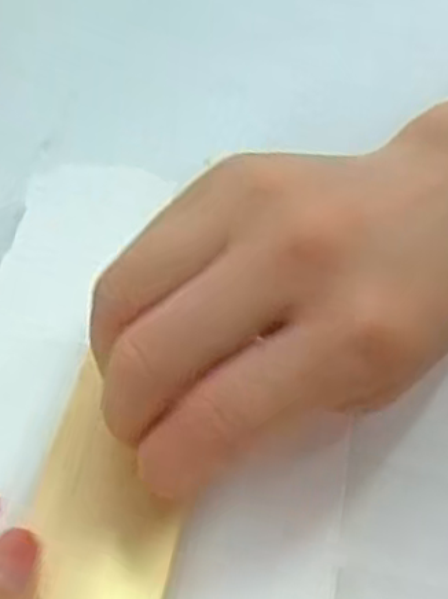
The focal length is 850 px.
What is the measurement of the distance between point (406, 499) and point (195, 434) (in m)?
0.076

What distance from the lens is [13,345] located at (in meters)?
0.276

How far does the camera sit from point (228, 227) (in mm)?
198

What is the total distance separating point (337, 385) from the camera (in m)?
0.187

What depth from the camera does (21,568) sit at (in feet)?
0.676

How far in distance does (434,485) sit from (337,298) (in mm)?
81

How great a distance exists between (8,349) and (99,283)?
8.2 centimetres

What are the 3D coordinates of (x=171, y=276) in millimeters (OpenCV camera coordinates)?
(-12, -5, 199)

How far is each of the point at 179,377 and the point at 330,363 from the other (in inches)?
1.35

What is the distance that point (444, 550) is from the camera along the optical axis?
227mm

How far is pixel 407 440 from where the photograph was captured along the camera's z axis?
0.243 m

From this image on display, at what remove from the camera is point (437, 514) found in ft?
0.762

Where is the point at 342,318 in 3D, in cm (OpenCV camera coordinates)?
(2.6, 0.4, 18.5)

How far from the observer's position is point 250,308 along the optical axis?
0.190 meters

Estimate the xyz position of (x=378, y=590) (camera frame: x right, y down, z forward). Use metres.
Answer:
(0.041, 0.077, 0.222)

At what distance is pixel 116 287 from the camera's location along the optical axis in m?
0.204
